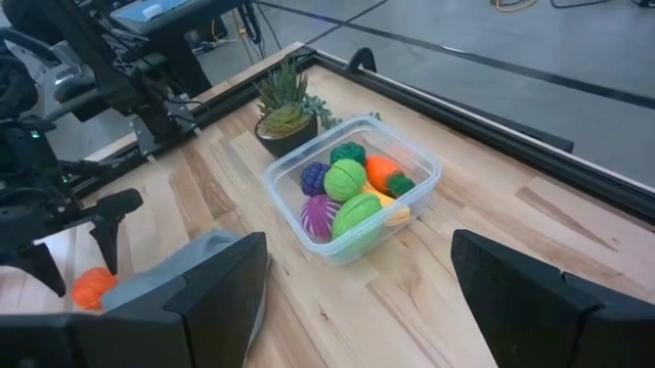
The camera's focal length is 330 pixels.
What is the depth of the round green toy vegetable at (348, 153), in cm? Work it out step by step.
True size ≈ 4.5 cm
Endpoints: (331, 152), (364, 154)
Size in the image = sqrt((364 - 331)^2 + (154 - 152)^2) = 33 px
Depth = focal length * true size / size in the image = 330 * 4.5 / 33 = 45.0 cm
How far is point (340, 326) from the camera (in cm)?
33.1
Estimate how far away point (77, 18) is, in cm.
50.7
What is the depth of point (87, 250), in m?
0.534
